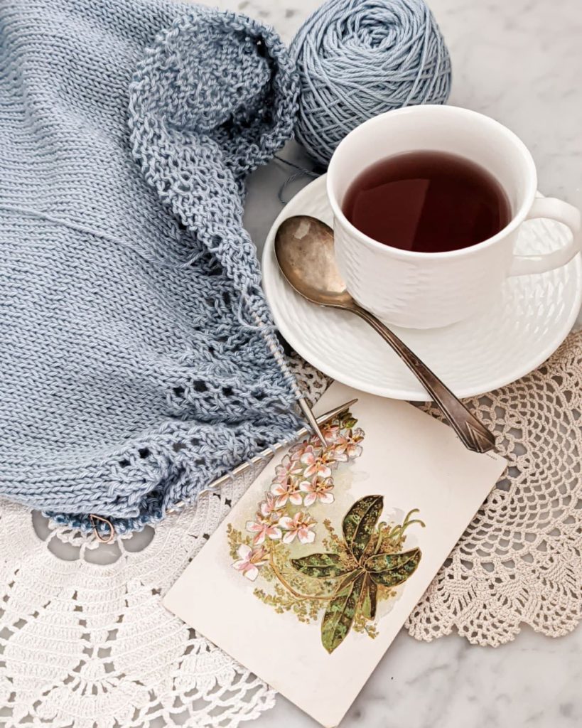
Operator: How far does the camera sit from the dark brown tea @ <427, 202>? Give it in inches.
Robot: Looks like 19.1 in.
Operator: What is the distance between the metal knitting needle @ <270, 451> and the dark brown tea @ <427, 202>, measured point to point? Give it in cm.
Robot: About 13.6 cm apart.
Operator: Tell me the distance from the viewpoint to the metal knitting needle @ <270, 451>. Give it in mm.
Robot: About 518 mm from the camera.
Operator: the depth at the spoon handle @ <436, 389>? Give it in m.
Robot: About 0.483 m from the camera.
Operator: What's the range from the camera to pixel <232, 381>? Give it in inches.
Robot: It's about 20.4 in away.
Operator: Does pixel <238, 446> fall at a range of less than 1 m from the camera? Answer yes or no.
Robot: yes
